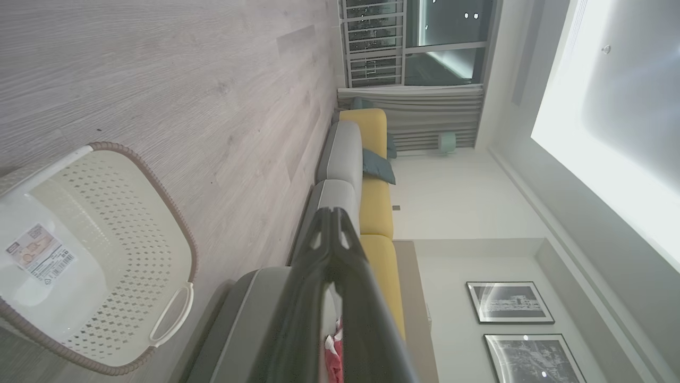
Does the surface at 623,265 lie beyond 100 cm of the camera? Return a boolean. true
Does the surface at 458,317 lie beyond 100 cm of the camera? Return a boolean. true
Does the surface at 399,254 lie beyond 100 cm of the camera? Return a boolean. true
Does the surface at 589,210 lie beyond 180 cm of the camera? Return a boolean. true
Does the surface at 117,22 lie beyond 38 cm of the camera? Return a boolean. true
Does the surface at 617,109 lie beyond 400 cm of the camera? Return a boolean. false
